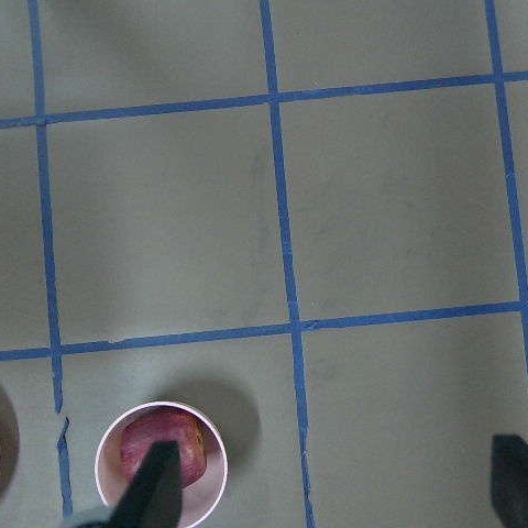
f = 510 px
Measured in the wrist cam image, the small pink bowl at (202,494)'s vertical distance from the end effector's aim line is 20.5 cm down.
